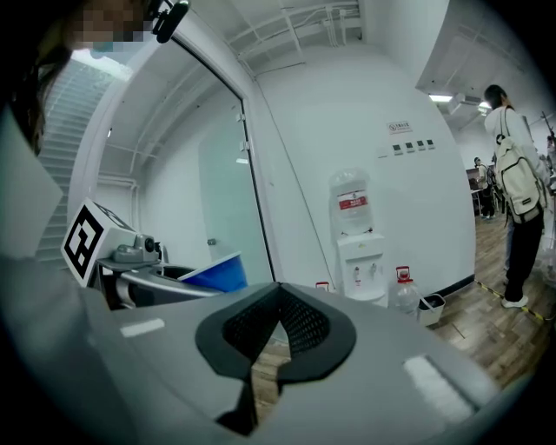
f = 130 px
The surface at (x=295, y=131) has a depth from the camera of 43.2 in.
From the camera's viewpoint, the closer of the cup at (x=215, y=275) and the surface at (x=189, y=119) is the cup at (x=215, y=275).
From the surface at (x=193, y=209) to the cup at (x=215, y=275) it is 72.6 in.
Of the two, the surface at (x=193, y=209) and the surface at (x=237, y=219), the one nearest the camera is the surface at (x=237, y=219).
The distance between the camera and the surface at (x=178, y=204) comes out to 68.0 in.
